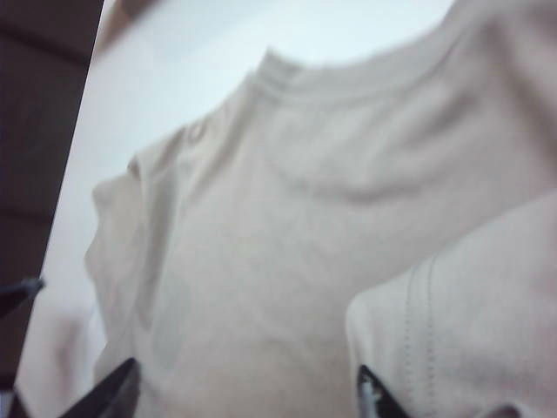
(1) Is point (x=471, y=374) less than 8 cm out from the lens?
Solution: No
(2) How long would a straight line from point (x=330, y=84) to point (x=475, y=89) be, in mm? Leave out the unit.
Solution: 97
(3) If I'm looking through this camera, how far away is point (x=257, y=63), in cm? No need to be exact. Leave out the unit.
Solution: 32
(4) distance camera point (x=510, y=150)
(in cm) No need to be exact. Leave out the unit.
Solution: 16
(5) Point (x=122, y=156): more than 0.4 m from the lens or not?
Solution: Yes
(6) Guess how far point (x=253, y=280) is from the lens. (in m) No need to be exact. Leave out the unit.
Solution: 0.27
